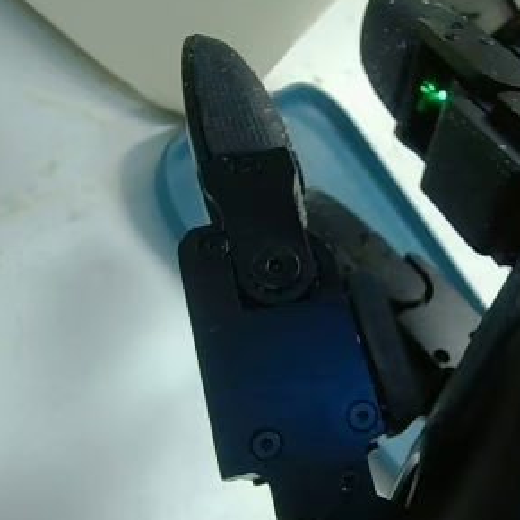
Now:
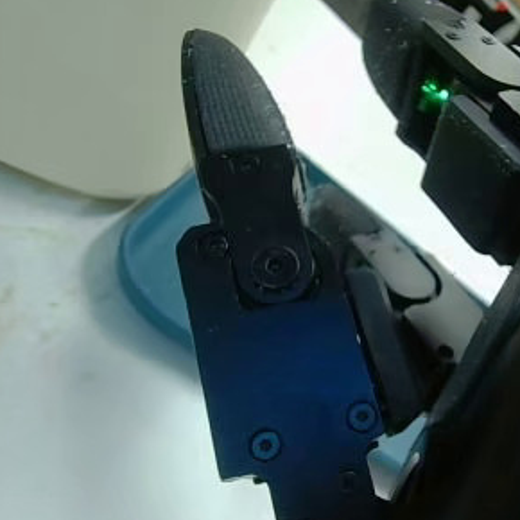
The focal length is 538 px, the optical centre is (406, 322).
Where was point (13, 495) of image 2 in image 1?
[9, 348]
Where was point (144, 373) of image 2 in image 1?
[155, 277]
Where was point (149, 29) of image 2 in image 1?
out of view
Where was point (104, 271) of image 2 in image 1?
[143, 174]
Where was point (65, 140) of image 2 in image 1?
[141, 42]
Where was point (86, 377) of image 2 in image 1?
[102, 264]
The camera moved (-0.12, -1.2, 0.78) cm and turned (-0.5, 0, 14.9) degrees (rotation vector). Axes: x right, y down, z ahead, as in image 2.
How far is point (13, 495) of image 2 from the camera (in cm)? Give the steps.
Same point in image 1: (9, 348)
Lens distortion: small
Without the rotation = (9, 348) rotated by (0.5, 0, -14.9) degrees = (29, 444)
Parallax in y = 444 - 495 = -51 px
Pixels from centre = 444 - 322 = 122 px
Depth = (focal length * move down - pixels from centre * move ahead) / parallax = (538 * (-1.2) - 122 * 0.78) / (-51) = (-645.6 - 95.16) / (-51) = -740.76 / (-51) = 14.5 cm
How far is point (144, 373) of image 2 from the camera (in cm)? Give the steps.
Same point in image 1: (155, 277)
Lens distortion: small
Without the rotation = (155, 277) rotated by (0.5, 0, -14.9) degrees = (151, 338)
Parallax in y = 338 - 373 = -35 px
Pixels from centre = 338 - 322 = 16 px
Depth = (focal length * move down - pixels from centre * move ahead) / parallax = (538 * (-1.2) - 16 * 0.78) / (-35) = (-645.6 - 12.48) / (-35) = -658.08 / (-35) = 18.8 cm
